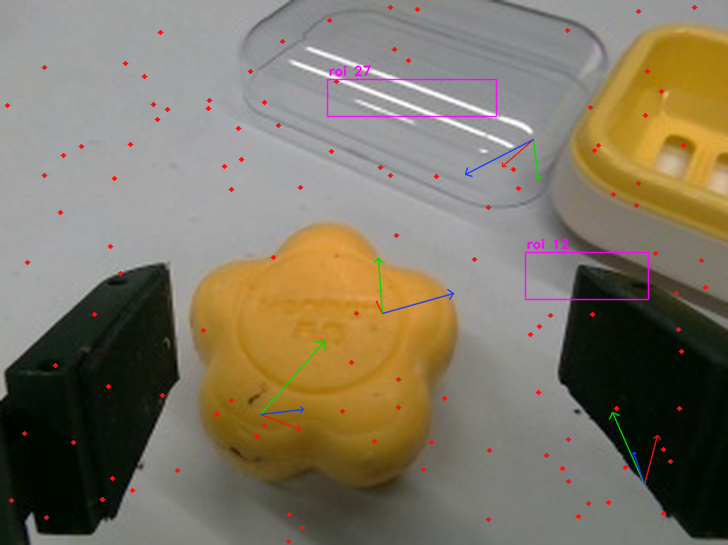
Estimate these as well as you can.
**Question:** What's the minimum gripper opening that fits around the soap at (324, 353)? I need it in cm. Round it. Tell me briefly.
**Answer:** 6 cm or so.

